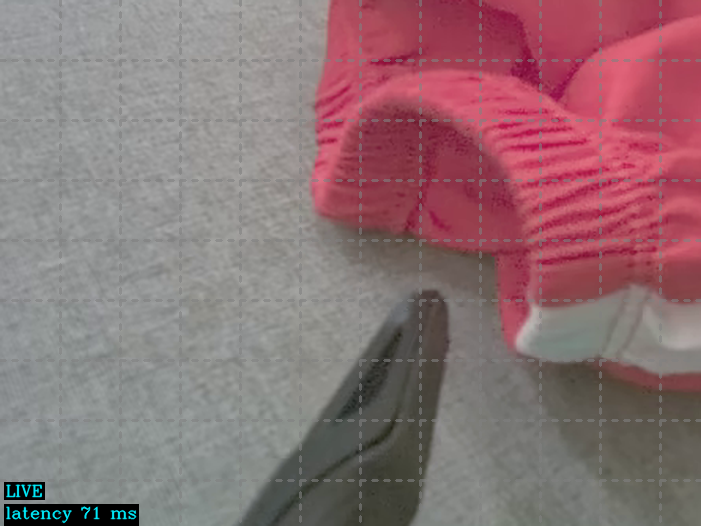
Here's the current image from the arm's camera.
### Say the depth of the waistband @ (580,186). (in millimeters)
The camera is 107 millimeters from the waistband @ (580,186).

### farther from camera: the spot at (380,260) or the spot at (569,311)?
The spot at (380,260) is farther.

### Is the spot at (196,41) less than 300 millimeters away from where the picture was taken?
Yes.

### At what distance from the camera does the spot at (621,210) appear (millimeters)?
Roughly 107 millimeters.

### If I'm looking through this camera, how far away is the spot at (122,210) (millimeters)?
164 millimeters from the camera.

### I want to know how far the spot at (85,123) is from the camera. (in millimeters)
184 millimeters.

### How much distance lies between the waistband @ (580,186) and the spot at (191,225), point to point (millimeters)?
I'd say 81 millimeters.

